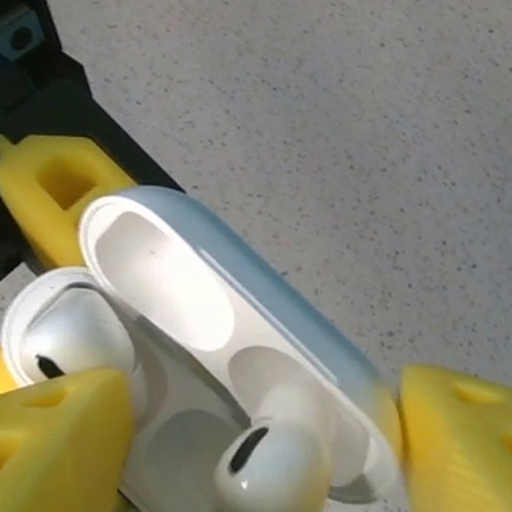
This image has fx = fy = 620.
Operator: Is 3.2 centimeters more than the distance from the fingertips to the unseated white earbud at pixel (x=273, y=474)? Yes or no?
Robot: Yes
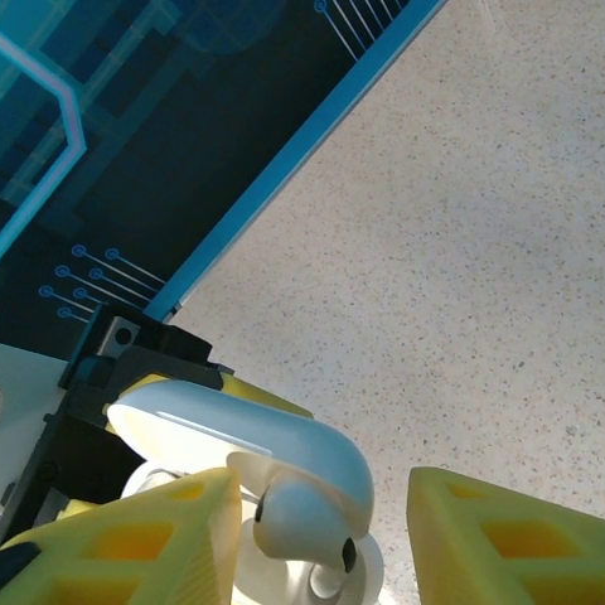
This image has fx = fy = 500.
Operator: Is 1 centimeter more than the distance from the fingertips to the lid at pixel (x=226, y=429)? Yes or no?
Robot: No
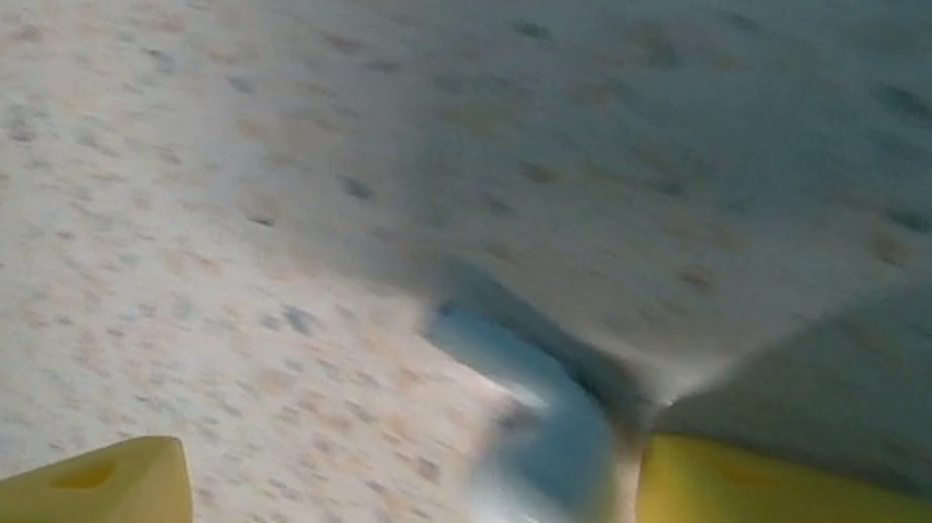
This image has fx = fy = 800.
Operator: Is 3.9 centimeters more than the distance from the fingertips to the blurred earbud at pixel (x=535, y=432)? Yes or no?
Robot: Yes
